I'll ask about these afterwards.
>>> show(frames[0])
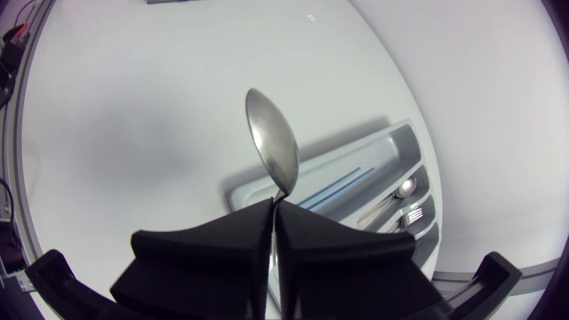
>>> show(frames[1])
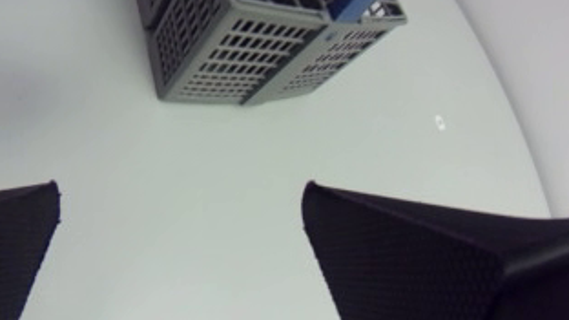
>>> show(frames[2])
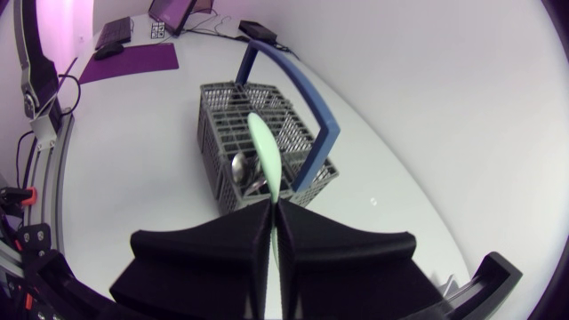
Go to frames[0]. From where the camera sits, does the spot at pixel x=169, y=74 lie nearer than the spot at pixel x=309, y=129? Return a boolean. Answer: True
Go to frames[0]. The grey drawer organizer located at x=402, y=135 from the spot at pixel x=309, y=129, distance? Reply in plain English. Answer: Going straight from the grey drawer organizer located at x=402, y=135 to the spot at pixel x=309, y=129 covers 8.2 inches.
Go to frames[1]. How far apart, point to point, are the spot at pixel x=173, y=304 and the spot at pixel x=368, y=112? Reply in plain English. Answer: From the spot at pixel x=173, y=304 to the spot at pixel x=368, y=112 it is 10.2 inches.
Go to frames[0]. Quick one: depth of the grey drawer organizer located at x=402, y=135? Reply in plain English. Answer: The scene depth at the grey drawer organizer located at x=402, y=135 is 13.7 inches.
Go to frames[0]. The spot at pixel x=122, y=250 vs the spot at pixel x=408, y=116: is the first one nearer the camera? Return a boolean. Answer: True
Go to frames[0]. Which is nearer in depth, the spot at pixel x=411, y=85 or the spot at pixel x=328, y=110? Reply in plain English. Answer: Between the spot at pixel x=411, y=85 and the spot at pixel x=328, y=110, the lens is nearest to the spot at pixel x=328, y=110.
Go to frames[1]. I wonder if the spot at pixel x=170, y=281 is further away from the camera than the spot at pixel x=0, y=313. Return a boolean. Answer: True
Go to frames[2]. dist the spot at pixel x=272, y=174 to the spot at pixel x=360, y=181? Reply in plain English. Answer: The real-world distance between the spot at pixel x=272, y=174 and the spot at pixel x=360, y=181 is approximately 16.7 inches.
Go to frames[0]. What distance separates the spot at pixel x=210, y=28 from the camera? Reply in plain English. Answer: Judging by eye, the spot at pixel x=210, y=28 is 10.9 inches from the camera.
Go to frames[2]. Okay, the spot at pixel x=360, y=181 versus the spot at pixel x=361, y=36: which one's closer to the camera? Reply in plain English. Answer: Checking the spot at pixel x=360, y=181 against the spot at pixel x=361, y=36, the one with less depth is the spot at pixel x=360, y=181.
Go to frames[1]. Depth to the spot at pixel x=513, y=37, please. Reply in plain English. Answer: The depth of the spot at pixel x=513, y=37 is 24.3 inches.
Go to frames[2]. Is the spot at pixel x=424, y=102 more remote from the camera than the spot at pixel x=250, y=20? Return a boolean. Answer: False
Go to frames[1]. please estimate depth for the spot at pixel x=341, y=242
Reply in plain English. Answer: The spot at pixel x=341, y=242 sits 3.9 inches from the camera.
